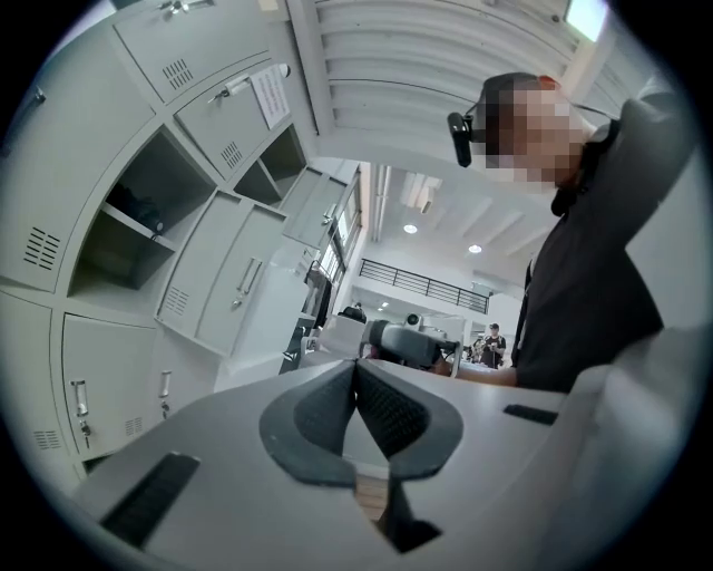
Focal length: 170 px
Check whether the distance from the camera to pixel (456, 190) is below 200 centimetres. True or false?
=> False.
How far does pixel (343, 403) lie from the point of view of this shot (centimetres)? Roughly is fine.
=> 9 centimetres.
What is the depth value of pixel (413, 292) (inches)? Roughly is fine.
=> 233 inches.
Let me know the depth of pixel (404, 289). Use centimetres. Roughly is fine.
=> 595 centimetres.
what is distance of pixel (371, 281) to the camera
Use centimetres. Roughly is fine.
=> 607 centimetres.
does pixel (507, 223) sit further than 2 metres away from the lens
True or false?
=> True.
